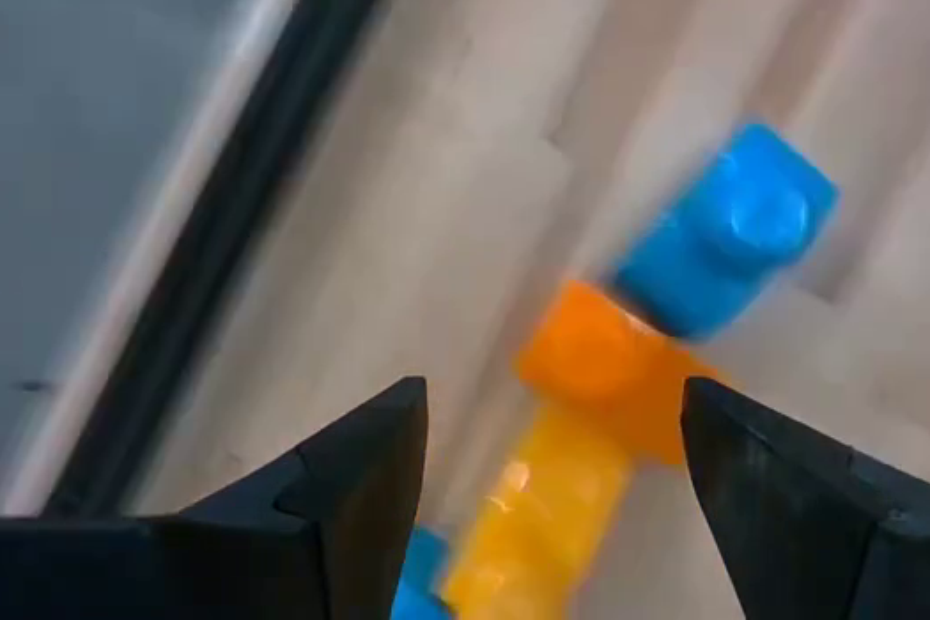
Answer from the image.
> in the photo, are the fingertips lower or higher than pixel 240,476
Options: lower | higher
higher
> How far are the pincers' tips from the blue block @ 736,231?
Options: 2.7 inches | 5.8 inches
2.7 inches
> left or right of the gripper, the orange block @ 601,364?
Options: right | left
right
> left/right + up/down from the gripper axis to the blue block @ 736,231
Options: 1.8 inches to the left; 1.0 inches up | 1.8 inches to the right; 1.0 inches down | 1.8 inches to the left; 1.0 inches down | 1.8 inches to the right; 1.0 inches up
1.8 inches to the right; 1.0 inches up
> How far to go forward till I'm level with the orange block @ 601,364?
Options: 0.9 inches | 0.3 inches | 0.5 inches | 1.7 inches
1.7 inches
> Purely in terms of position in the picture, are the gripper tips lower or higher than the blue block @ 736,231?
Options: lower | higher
lower
